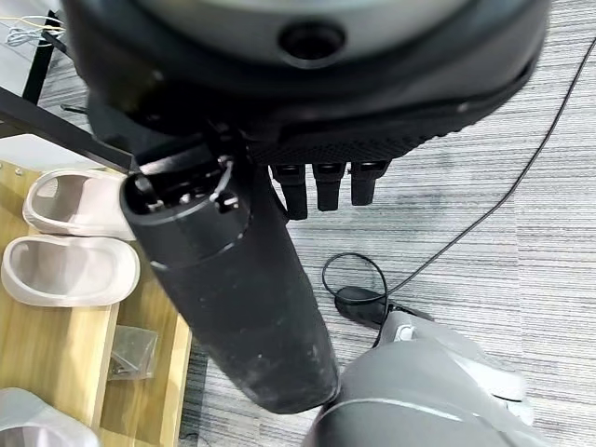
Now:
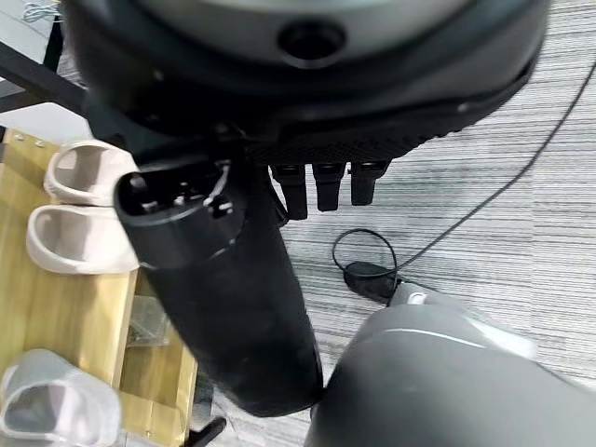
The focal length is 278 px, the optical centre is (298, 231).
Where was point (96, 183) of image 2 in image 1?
[77, 213]
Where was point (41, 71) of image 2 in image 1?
[20, 103]
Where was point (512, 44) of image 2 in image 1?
on the gripper
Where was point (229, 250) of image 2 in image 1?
moved
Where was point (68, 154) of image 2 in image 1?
[49, 182]
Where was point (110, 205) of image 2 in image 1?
[92, 235]
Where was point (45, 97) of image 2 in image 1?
[24, 128]
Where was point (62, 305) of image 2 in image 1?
[38, 340]
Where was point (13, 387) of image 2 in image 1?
out of view
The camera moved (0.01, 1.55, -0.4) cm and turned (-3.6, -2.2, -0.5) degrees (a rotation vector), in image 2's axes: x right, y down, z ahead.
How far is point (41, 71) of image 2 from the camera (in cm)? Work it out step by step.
Same point in image 1: (20, 103)
Lens distortion: small
Without the rotation = (20, 103) rotated by (3.6, 2.2, 0.5) degrees = (34, 84)
Parallax in y = 84 - 71 = 13 px
Pixels from centre = 84 - 231 = -147 px
Depth = (focal length × move down - pixels from centre × move ahead) / parallax = (278 × 1.55 - (-147) × (-0.4)) / 13 = (430.9 - 58.8) / 13 = 372.1 / 13 = 28.6 cm
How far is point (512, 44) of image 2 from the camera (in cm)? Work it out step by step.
Same point in image 1: it moves with the camera, so can't triangulate
Depth ≈ 4.2 cm
